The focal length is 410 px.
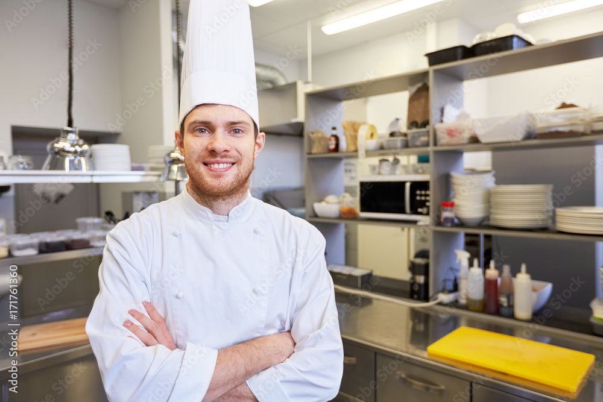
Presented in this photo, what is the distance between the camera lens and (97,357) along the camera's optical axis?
105 cm

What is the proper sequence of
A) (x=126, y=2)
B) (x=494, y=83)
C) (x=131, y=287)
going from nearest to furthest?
1. (x=131, y=287)
2. (x=126, y=2)
3. (x=494, y=83)

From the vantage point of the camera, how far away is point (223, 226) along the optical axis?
4.19 feet

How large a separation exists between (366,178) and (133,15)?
270 cm

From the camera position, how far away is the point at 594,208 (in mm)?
1758

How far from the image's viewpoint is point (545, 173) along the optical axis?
3.25 meters

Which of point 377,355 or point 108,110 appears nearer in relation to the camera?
point 377,355

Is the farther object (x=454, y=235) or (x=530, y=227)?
(x=454, y=235)

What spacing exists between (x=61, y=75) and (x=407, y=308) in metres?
3.36

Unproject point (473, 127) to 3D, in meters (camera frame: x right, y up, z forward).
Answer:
(0.84, 0.36, 2.00)

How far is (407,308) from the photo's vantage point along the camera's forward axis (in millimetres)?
2242

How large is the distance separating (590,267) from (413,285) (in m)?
1.72

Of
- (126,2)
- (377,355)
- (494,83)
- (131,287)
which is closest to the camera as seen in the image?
(131,287)

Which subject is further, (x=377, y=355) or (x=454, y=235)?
(x=454, y=235)

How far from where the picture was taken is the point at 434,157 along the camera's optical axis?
2.16 meters

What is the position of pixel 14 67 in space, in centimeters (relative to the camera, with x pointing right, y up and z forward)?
(-227, 106, 324)

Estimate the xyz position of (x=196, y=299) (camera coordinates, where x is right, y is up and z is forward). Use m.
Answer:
(-0.31, -0.29, 1.20)

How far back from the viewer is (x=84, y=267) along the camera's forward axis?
3.22 metres

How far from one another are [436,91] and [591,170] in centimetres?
170

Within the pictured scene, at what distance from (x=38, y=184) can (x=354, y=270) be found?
2876 millimetres

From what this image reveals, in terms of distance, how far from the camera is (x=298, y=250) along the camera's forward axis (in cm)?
132

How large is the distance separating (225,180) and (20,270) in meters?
2.77

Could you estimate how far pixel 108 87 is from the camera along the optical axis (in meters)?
3.79
